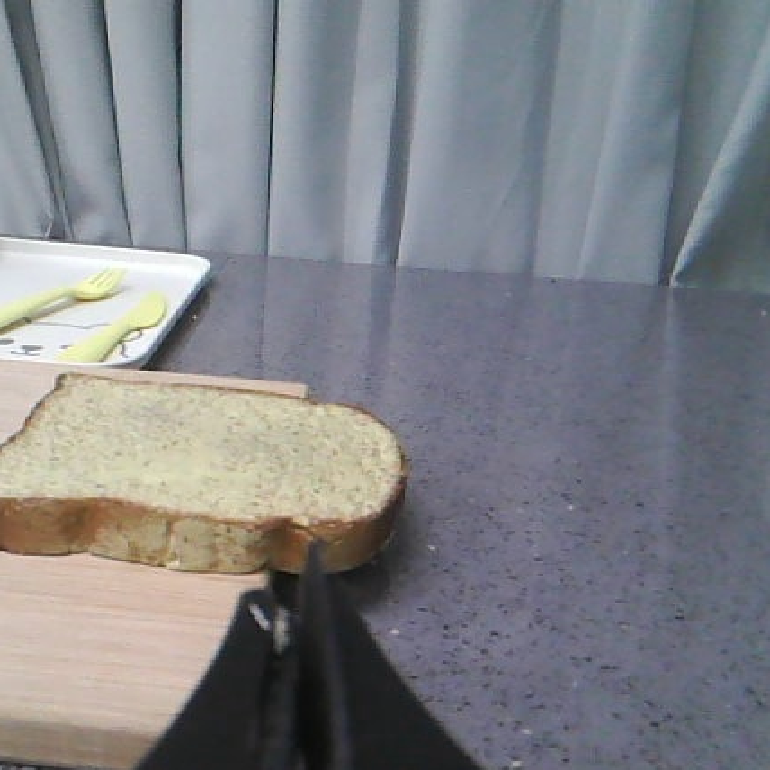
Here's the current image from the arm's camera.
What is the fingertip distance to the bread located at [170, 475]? 183 mm
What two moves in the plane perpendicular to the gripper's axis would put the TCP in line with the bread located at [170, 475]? 41 mm left, 53 mm down
